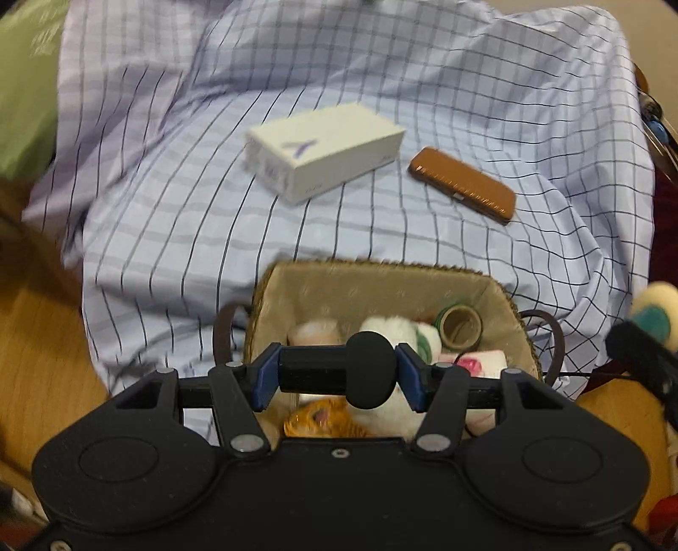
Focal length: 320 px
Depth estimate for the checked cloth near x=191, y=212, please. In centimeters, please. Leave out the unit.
30.3
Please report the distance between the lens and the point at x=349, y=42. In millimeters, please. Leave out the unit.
451
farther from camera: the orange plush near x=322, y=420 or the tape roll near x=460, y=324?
tape roll
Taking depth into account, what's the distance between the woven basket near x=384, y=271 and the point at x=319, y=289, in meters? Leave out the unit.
0.062
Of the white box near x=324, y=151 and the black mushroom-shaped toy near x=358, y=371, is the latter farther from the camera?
No
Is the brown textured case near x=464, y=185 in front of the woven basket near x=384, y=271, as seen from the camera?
No
